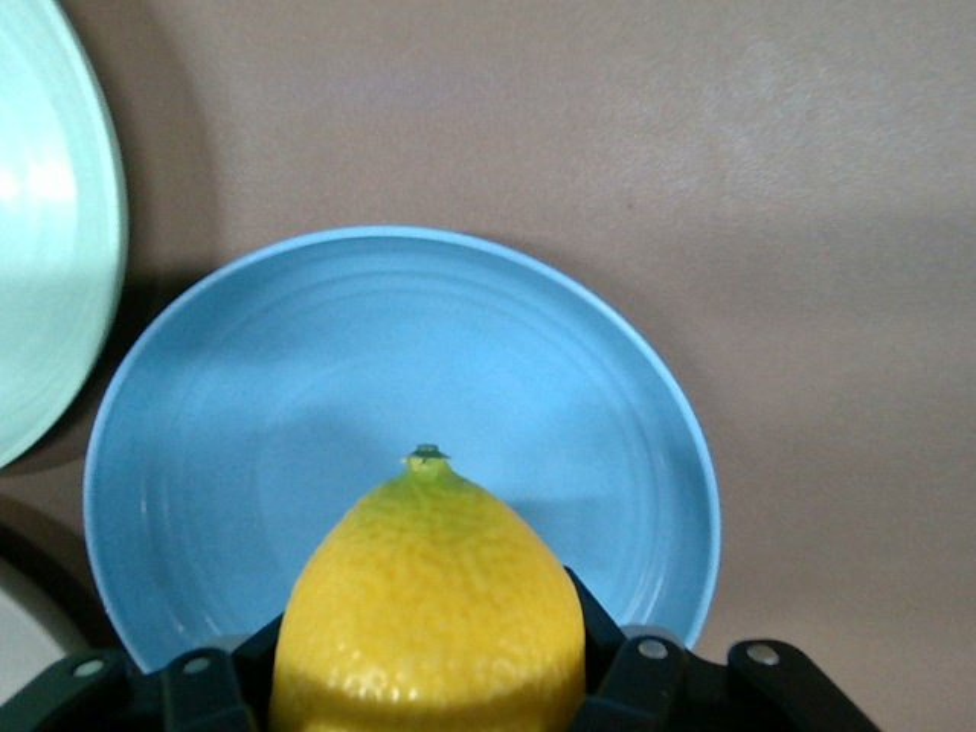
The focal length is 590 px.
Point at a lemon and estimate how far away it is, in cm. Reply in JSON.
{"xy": [427, 610], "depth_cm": 9.3}
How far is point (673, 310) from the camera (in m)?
0.189
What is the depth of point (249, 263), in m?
0.165
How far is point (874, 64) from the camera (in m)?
0.170
